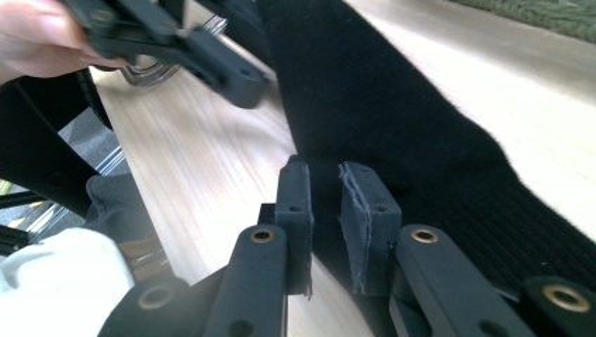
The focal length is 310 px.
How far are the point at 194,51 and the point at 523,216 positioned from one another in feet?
0.43

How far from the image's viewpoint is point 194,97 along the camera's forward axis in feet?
0.67

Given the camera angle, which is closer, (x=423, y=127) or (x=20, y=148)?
(x=423, y=127)

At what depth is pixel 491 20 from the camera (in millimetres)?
147

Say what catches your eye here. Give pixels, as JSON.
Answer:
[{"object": "sock", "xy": [380, 90]}]

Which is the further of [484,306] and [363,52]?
[363,52]

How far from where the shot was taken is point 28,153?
353 millimetres

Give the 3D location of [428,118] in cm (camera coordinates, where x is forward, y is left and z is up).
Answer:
(10.7, -4.6, 1.7)

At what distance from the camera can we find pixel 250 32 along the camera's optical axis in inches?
6.00

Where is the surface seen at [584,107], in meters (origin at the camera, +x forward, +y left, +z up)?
(0.114, -0.108, 0.023)

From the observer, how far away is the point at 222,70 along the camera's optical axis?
129mm

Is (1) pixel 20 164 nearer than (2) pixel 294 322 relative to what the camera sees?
No

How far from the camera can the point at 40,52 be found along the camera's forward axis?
0.15m

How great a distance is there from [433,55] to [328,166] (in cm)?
8.6

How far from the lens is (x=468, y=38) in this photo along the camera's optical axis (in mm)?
147

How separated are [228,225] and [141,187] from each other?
0.233 feet

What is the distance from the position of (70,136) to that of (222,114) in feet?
5.47

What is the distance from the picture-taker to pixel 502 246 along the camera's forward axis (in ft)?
0.27
